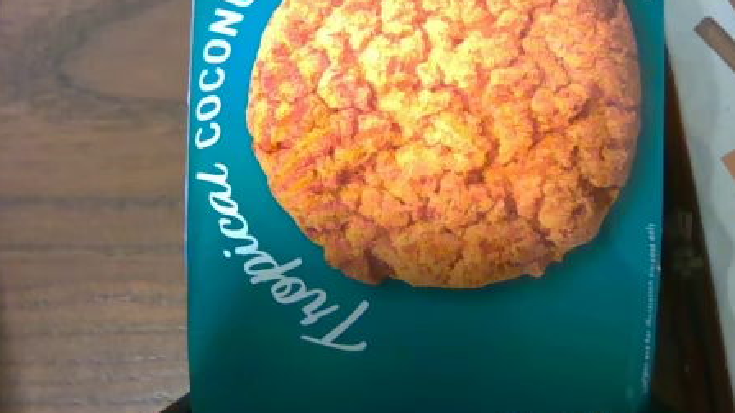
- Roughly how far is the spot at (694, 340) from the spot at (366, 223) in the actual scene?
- 6.4cm.
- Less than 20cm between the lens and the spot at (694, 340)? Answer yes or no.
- Yes.
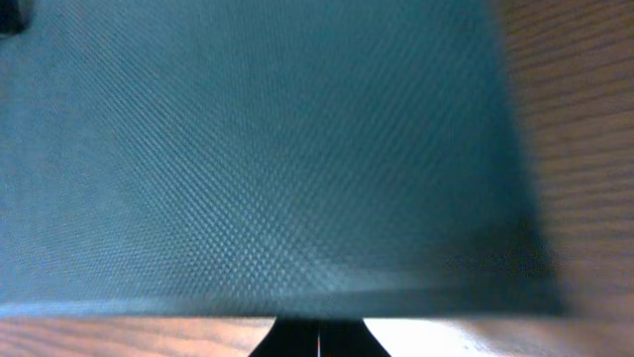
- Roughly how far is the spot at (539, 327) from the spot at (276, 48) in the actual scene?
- 14.1cm.
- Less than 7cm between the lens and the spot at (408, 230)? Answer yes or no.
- No.
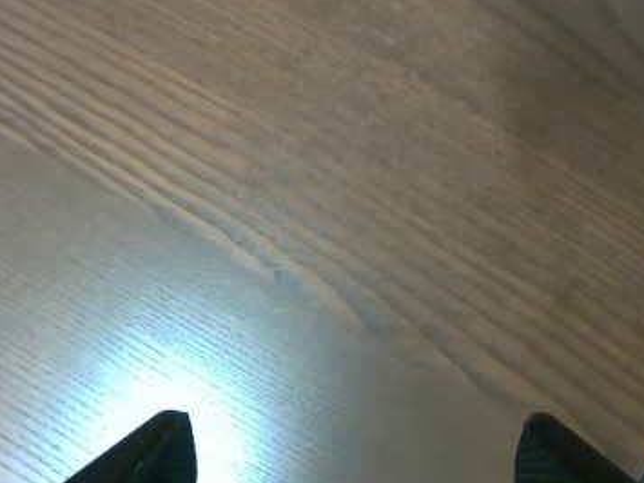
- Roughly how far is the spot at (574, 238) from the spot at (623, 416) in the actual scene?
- 10.9cm.
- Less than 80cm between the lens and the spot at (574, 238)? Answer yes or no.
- Yes.
